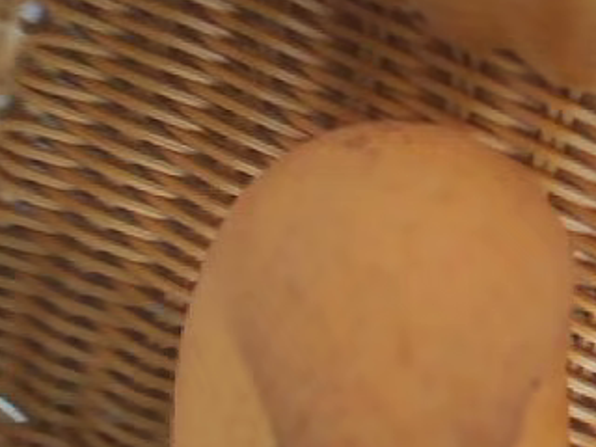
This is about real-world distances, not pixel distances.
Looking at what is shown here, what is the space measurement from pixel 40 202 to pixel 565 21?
12.4 centimetres

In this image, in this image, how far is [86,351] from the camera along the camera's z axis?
0.733ft

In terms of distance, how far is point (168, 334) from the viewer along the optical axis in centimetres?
21.7

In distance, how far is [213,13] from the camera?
0.675 ft

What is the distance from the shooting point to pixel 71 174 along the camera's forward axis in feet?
0.721

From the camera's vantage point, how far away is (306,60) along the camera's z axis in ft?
0.661

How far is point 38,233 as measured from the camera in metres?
0.224

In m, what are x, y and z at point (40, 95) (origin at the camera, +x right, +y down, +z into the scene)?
(-0.057, -0.028, 0.219)

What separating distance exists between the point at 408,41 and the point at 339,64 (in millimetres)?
15

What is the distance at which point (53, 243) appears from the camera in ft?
0.733

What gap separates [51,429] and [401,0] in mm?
128

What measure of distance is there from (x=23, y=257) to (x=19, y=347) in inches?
0.83

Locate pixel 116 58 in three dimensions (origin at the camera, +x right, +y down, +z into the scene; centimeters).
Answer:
(-3.9, -3.6, 21.3)

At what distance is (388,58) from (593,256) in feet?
0.192

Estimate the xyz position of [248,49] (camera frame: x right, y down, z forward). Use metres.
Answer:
(-0.010, -0.037, 0.206)

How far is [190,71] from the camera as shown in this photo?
0.682 ft

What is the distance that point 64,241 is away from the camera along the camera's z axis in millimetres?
222
